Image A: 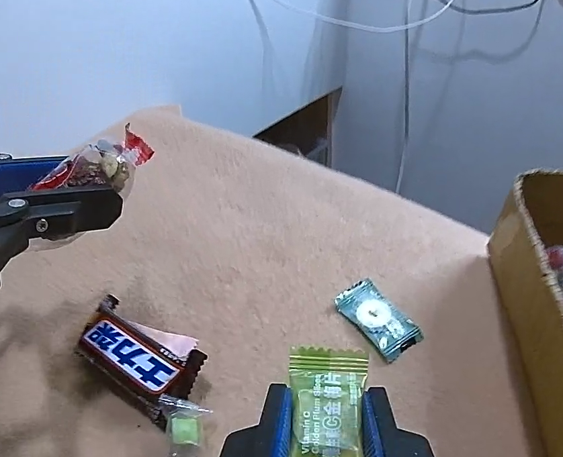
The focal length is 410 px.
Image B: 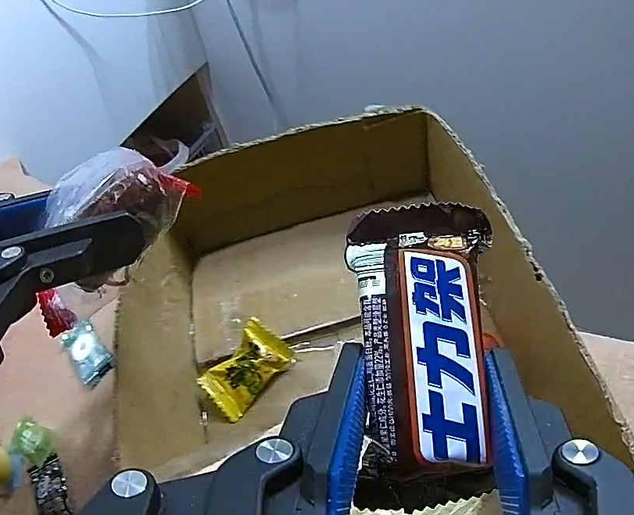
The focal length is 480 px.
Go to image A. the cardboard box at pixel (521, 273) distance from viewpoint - 7.0 inches
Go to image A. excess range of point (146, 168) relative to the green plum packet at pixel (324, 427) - 9.1 inches
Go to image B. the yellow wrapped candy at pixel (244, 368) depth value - 9.1 inches
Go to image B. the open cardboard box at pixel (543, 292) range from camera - 6.5 inches
